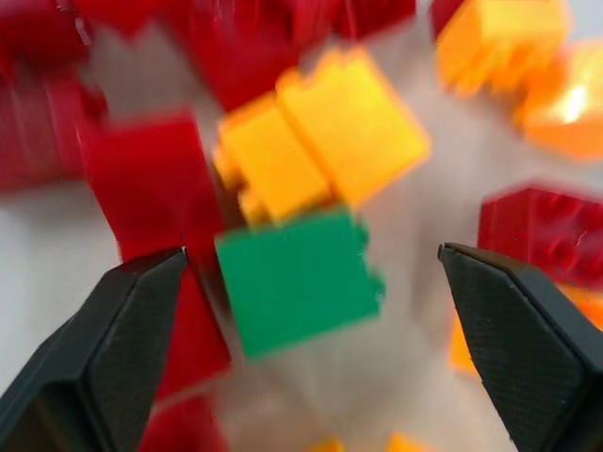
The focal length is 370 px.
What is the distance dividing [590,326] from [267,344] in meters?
0.066

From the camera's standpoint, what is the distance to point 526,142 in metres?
0.141

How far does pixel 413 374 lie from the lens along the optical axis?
11.6 cm

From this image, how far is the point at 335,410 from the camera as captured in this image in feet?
0.369

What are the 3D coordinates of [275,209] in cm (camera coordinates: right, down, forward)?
(-0.6, -0.4, 9.9)

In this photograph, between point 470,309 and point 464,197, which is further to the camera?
point 464,197

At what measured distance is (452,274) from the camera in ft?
0.315

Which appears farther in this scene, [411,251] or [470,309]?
[411,251]

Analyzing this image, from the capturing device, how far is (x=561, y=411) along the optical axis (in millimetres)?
60

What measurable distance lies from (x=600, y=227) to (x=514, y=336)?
0.214ft

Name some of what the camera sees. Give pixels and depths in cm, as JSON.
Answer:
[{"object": "yellow-orange brick", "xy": [324, 131], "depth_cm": 10.5}, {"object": "red brick", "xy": [154, 202], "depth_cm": 10.3}]

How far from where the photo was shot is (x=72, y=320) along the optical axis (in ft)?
0.211

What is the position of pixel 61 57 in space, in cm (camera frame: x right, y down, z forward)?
(-7.3, -5.2, 11.4)

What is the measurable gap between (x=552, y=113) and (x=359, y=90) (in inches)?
2.82

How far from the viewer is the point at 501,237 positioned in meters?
0.118

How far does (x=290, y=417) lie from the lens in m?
0.111

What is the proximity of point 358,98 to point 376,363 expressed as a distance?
81 millimetres
